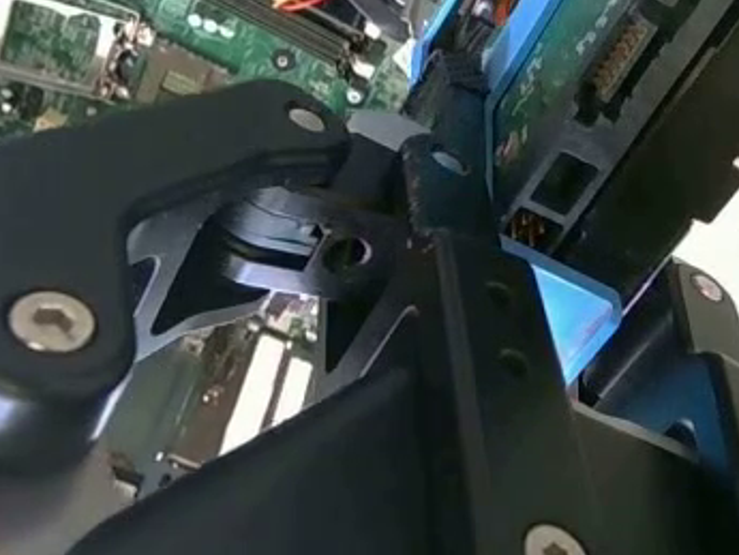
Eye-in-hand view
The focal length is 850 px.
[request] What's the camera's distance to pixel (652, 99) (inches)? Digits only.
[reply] 4.1
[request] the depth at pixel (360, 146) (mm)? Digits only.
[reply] 117
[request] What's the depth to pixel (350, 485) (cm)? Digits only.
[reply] 7.1
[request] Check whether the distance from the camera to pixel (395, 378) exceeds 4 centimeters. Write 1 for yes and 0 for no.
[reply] 1
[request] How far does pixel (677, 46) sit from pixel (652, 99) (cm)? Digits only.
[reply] 0.8
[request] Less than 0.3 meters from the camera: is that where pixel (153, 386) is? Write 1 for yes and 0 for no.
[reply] 0
